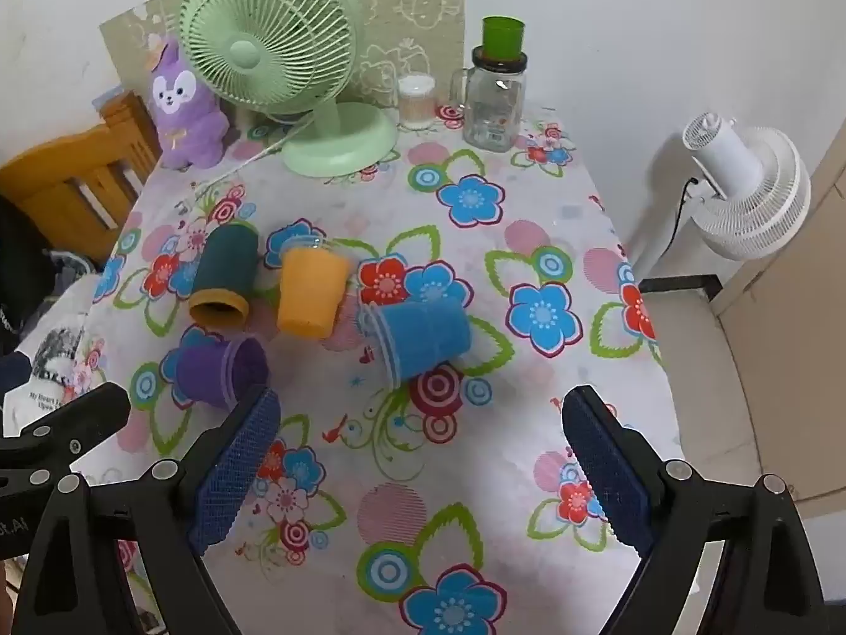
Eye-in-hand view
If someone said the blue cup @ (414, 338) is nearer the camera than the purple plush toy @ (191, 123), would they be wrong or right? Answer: Right.
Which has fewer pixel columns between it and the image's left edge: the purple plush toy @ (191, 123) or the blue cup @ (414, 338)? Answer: The purple plush toy.
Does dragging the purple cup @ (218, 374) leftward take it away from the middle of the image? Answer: Yes.
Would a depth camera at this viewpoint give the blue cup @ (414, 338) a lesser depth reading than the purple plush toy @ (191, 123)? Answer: Yes.
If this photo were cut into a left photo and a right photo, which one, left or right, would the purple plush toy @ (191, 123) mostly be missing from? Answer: Right.
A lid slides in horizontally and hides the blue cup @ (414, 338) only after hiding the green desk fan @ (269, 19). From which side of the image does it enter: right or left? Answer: Left.
